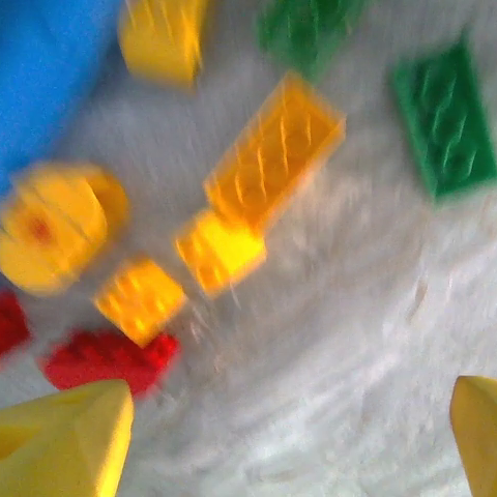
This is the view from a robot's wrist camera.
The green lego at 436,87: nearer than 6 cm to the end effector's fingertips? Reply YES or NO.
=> NO
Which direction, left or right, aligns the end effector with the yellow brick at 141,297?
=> left
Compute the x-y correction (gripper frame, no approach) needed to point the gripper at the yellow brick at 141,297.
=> 7.4 cm to the left; 3.9 cm down
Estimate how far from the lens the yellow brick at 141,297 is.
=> 20.5 cm
